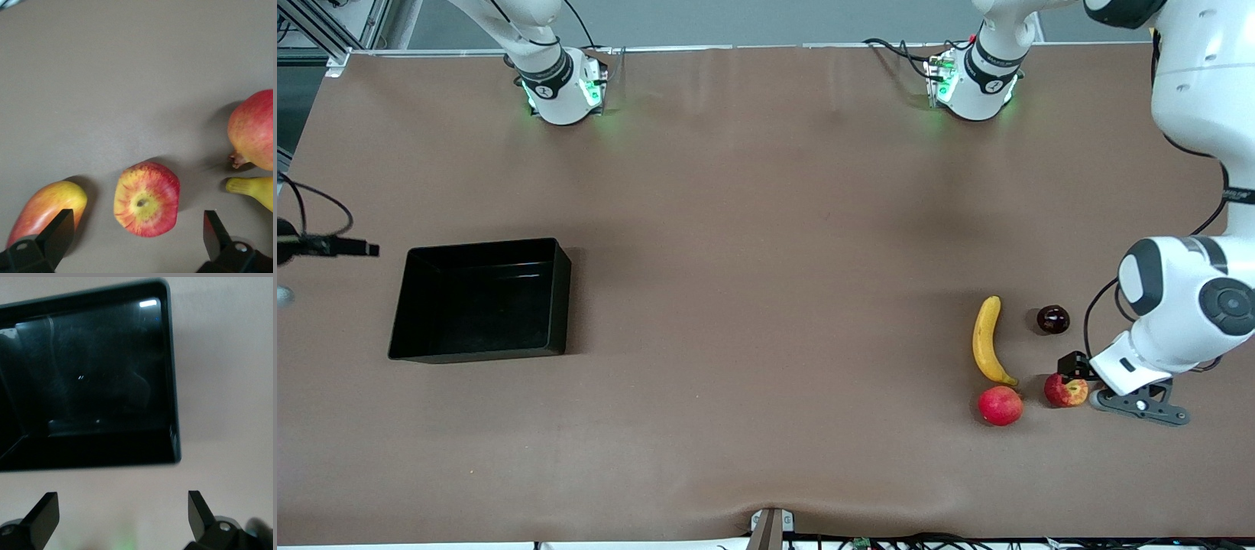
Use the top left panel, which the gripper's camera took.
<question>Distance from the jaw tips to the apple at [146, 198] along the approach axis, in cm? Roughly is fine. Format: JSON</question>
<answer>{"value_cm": 4}</answer>
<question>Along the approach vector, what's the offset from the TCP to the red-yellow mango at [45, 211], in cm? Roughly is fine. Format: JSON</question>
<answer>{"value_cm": 6}</answer>
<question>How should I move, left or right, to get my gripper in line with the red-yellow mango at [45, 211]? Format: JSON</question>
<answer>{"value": "left"}</answer>
